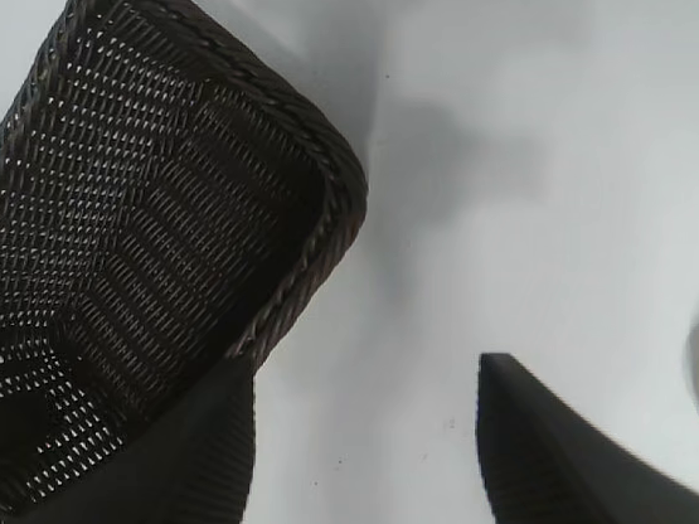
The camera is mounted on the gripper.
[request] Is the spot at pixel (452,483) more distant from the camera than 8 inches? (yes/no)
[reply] yes
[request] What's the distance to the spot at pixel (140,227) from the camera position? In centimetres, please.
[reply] 40.2 centimetres
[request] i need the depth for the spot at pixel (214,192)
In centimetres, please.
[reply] 38.4 centimetres
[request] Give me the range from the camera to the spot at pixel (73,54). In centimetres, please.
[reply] 32.8 centimetres
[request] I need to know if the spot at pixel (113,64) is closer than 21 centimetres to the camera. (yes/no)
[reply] no
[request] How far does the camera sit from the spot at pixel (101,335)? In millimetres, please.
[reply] 404 millimetres
